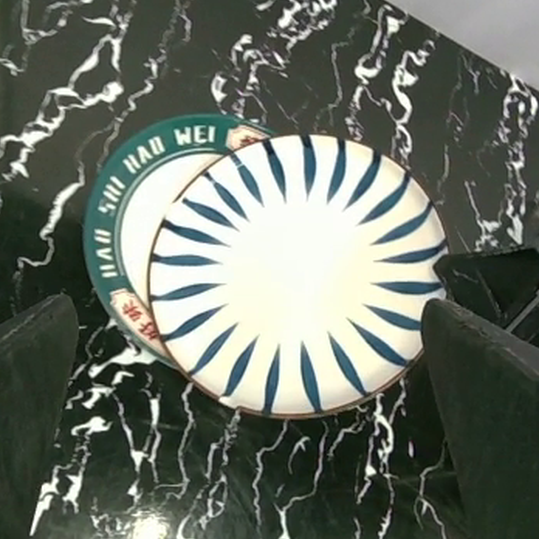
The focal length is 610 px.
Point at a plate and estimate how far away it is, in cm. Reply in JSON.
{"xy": [291, 270], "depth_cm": 37.1}
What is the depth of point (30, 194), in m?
0.419
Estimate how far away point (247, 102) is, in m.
0.510
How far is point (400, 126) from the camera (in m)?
0.563
